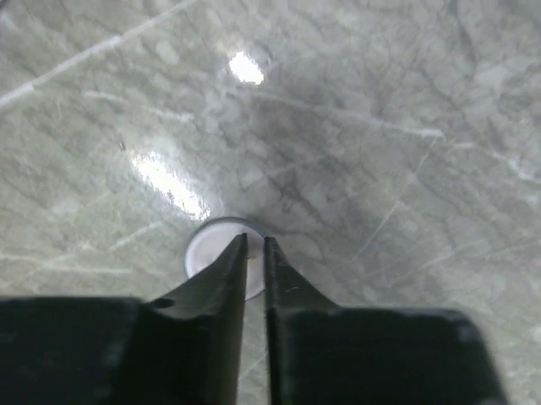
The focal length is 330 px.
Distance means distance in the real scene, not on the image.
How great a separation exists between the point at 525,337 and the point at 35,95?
26.1 centimetres

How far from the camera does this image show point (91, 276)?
0.162 metres

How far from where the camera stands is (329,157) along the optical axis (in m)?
0.144

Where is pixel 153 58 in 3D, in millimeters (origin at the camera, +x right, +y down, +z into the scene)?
(-47, -59, 133)

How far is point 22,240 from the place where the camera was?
6.18 inches

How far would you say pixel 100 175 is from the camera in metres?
0.147

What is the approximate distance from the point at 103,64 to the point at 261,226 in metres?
0.095

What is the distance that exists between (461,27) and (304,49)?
0.062 metres

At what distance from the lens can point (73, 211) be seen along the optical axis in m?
0.152

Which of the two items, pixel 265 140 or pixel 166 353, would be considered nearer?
pixel 166 353

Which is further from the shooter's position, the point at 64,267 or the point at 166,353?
the point at 64,267

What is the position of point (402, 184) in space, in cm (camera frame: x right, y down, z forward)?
(6.0, -0.9, 14.7)

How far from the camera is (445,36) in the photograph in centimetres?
12.9

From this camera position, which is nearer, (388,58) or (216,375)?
(216,375)

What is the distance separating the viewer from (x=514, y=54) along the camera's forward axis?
13.1 cm

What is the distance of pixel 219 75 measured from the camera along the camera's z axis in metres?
0.134

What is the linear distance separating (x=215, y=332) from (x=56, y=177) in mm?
128

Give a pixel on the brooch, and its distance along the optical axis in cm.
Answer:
(202, 249), 15.6 cm
